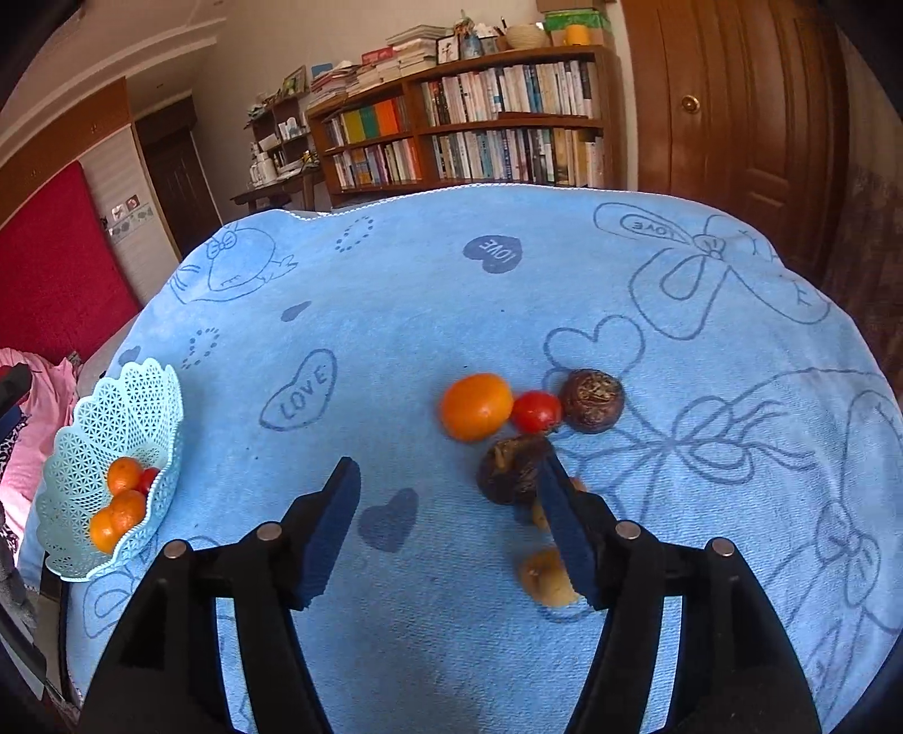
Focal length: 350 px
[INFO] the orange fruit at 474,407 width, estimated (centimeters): 4.1
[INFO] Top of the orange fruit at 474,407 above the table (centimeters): 2.7
